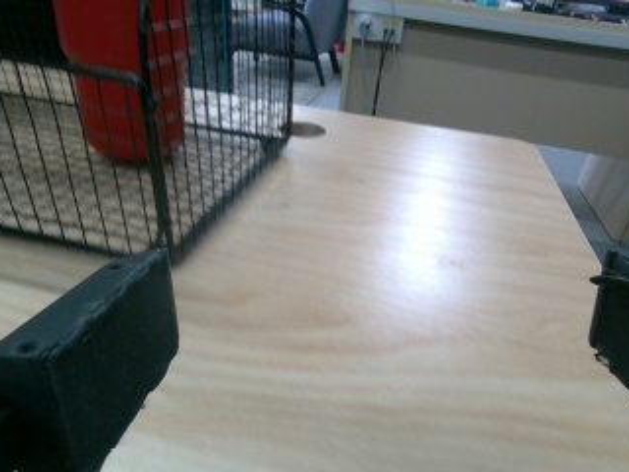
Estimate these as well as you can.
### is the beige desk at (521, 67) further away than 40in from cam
Yes

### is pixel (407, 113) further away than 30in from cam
Yes

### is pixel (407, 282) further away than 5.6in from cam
Yes

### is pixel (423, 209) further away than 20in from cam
No

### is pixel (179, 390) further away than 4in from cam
Yes

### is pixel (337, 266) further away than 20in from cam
No

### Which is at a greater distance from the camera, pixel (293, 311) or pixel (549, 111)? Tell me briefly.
pixel (549, 111)

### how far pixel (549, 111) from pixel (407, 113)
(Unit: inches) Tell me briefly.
roughly 20.1in

